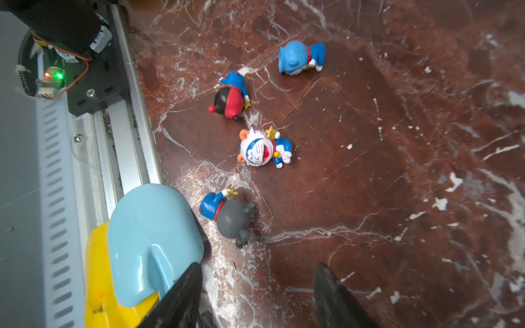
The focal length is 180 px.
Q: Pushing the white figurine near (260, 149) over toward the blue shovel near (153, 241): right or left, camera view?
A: Left
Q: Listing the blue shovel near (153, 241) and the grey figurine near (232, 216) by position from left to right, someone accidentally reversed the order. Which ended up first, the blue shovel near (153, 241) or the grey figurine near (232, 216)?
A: The grey figurine
